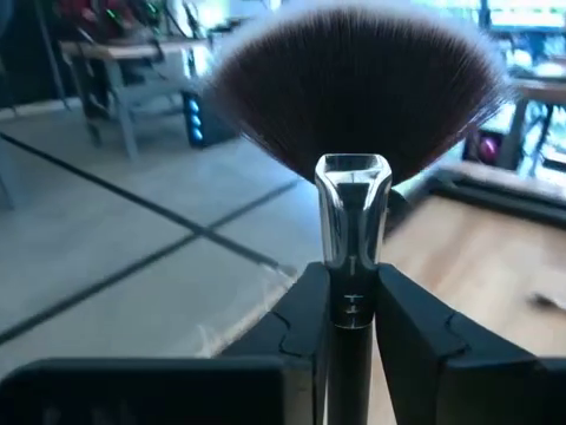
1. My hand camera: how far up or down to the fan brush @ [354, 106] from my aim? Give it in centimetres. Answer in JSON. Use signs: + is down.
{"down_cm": -4.8}
